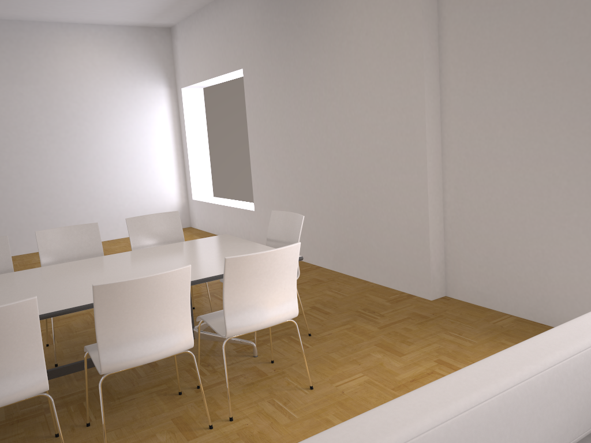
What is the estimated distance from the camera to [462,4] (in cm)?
404

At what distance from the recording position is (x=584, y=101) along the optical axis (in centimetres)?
336

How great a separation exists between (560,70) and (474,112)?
736 millimetres

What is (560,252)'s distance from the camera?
143 inches

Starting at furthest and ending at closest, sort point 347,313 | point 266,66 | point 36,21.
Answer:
point 36,21 > point 266,66 > point 347,313

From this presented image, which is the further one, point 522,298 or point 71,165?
point 71,165

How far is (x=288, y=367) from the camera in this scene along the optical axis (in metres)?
3.42

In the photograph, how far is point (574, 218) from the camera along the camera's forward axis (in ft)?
11.6

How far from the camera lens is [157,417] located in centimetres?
291

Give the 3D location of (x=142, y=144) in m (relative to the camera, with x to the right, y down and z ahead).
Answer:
(-2.61, -1.13, 8.75)

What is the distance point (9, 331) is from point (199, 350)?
4.01ft

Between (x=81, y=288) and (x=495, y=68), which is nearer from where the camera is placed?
(x=81, y=288)

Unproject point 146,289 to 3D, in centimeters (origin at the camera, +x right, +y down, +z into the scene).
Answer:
(-71, 38, 245)

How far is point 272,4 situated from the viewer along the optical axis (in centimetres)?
602

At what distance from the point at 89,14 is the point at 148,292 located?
650 centimetres

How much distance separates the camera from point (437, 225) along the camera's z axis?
448 cm

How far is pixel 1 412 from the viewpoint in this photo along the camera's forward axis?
310 centimetres

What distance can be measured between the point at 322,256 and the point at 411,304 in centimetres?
162

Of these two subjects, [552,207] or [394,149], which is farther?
[394,149]

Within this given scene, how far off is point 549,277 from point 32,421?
3.55 m

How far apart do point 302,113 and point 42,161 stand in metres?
4.56

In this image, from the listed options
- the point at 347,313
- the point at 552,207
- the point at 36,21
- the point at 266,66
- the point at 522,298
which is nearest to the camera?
the point at 552,207

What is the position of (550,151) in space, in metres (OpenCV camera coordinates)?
(1.80, -0.42, 3.60)
